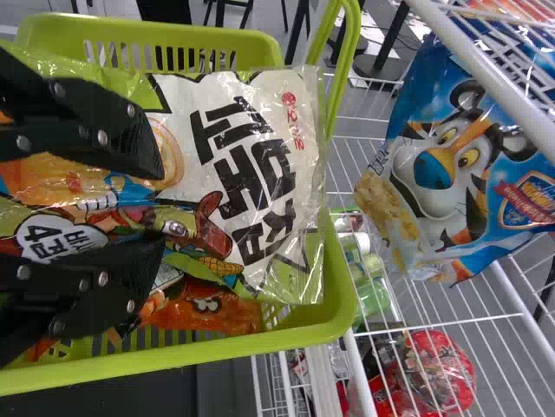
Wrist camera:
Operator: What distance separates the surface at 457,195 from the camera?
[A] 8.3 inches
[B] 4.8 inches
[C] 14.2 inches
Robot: C
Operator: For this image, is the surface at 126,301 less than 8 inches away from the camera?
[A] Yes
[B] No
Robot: A
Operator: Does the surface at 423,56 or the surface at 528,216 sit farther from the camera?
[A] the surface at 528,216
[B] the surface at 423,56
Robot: B
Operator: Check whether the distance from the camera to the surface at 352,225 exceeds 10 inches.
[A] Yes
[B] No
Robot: A
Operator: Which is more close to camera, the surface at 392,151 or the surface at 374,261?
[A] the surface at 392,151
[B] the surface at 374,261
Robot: A
